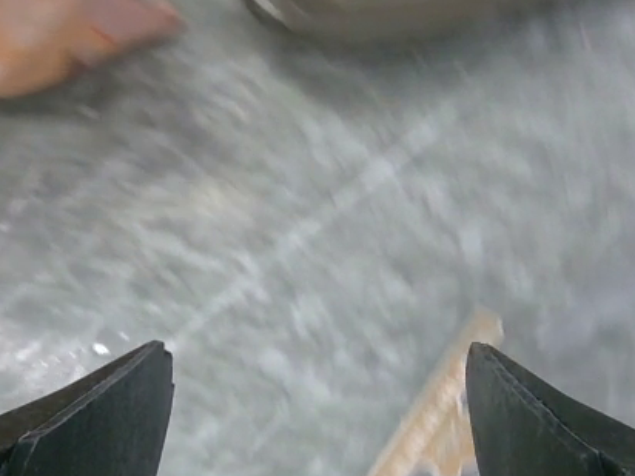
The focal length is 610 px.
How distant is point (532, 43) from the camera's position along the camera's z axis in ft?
1.274

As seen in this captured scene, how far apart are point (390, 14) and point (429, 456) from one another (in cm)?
24.1

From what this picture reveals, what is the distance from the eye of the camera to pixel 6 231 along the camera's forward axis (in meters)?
0.363

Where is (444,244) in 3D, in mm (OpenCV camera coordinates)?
(78, 4, 369)

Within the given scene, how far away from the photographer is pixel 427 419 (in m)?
0.346

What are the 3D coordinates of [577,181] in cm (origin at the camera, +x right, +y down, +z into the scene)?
(16.3, -3.6, 37.7)

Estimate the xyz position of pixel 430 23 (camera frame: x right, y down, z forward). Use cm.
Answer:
(5.9, -11.0, 31.8)

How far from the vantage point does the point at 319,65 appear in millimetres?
382

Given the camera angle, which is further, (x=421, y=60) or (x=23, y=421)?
(x=421, y=60)

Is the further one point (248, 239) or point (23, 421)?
point (248, 239)

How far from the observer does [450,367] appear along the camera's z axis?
35.5cm

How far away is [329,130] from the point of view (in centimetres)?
37.7

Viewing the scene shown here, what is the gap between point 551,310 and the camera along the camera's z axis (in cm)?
36.5

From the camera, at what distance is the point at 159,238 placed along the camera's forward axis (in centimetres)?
36.5

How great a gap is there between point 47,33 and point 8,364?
0.187 meters

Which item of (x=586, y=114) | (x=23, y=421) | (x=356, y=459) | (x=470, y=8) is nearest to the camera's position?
(x=23, y=421)

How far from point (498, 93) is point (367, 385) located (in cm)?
20.0

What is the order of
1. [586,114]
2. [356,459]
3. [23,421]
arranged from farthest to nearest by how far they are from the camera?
[586,114], [356,459], [23,421]

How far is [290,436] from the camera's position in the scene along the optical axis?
1.149 ft

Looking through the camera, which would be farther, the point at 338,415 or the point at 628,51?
the point at 628,51

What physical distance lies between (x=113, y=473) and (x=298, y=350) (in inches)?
9.86

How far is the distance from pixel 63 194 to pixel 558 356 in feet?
1.029

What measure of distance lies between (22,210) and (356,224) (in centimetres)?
19.9
